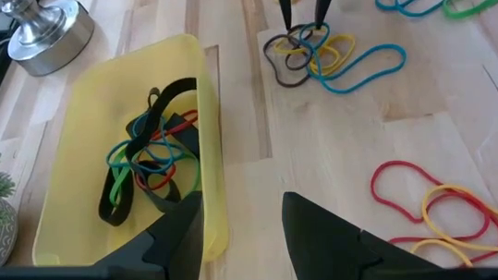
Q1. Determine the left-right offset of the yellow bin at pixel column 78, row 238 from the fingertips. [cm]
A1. left: 11.9 cm

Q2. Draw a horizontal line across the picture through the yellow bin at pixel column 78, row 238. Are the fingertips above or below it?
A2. above

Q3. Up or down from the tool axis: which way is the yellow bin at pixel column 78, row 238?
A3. down

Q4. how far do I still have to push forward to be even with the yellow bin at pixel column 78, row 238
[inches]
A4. approx. 3.9 in

